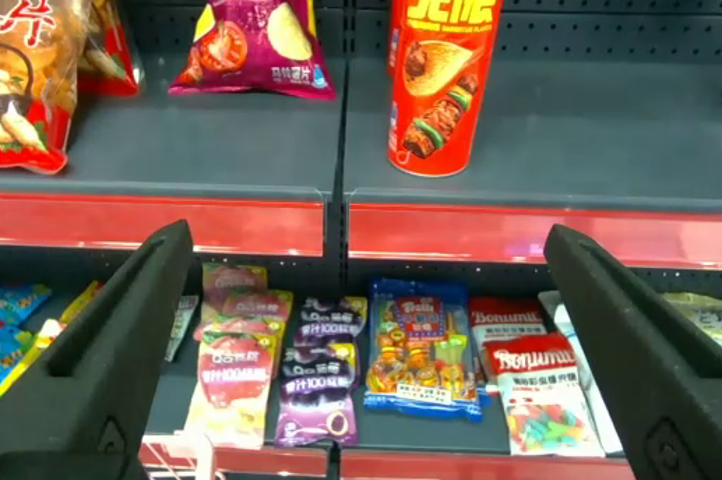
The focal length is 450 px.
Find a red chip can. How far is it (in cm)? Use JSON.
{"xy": [447, 27], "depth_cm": 27.8}
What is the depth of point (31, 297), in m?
0.79
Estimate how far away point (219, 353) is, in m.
0.67
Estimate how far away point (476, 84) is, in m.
0.30
